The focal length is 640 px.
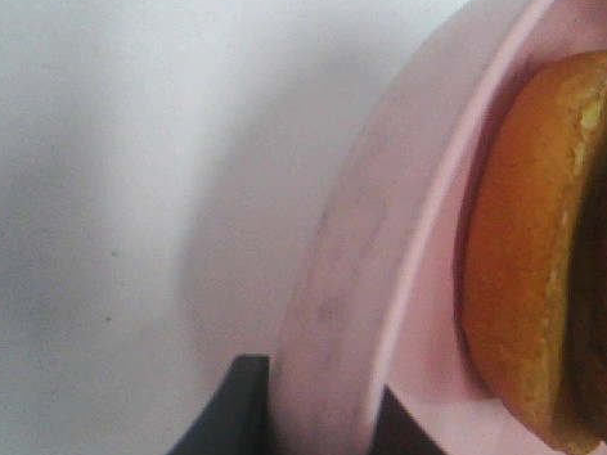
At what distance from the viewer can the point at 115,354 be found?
0.490 feet

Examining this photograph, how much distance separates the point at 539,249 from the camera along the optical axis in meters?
0.129

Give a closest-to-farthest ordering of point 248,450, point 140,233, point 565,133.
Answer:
point 248,450 < point 565,133 < point 140,233

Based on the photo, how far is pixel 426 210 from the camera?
3.03 inches

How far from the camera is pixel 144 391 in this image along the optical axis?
15.5 centimetres

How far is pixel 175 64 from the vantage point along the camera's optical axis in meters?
0.162

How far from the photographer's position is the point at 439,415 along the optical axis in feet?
0.483

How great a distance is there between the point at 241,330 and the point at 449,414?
0.193 feet

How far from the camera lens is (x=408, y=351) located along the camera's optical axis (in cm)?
13.8

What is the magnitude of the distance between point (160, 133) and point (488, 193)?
7.9 centimetres

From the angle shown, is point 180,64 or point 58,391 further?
point 180,64

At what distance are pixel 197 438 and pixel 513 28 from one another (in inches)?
2.71

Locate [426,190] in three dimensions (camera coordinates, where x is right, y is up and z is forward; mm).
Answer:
(15, 4, 78)

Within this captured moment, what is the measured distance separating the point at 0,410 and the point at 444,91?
0.355 feet

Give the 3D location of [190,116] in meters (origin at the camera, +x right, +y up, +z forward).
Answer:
(-0.029, 0.029, 0.165)

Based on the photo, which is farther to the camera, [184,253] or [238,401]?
[184,253]

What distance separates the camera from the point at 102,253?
14.7cm

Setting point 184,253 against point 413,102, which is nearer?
point 413,102

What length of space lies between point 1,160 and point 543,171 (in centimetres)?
11.1

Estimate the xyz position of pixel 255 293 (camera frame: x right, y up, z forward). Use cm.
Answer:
(-1.3, -1.8, 17.8)

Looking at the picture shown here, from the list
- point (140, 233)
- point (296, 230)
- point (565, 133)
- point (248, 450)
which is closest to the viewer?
point (248, 450)

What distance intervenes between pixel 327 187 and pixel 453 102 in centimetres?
11.8

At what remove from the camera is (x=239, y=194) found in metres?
0.176
